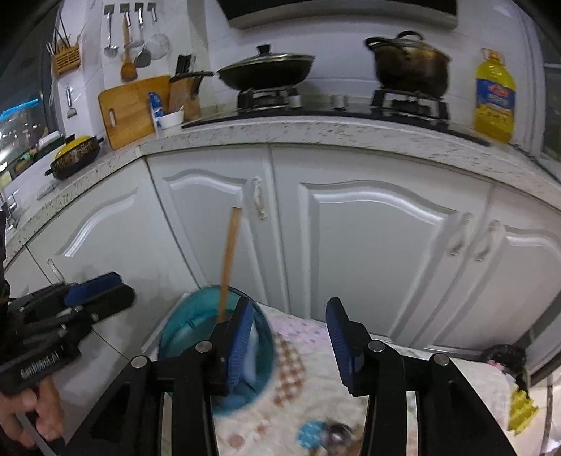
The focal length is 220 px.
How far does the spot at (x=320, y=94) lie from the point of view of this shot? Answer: 80.7 cm.
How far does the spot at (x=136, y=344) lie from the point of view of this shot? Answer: 63.1 cm.
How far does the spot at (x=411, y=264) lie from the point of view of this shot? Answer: 43.5 cm.
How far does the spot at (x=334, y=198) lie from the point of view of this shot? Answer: 43.7 cm.
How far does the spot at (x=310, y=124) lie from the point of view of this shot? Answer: 34.8 cm.
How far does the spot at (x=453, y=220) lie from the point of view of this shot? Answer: 33.9 cm.
